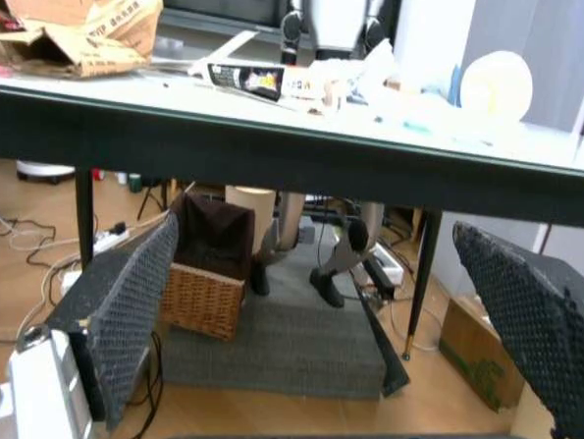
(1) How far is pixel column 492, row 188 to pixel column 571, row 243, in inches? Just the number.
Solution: 47.3
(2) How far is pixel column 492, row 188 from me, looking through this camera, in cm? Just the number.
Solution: 29.4
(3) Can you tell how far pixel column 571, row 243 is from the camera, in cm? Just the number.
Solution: 116.6
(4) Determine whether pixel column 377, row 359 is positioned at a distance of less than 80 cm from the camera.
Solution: no
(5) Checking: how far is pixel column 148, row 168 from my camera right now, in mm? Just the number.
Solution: 260
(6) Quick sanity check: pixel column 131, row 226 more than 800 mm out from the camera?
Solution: yes
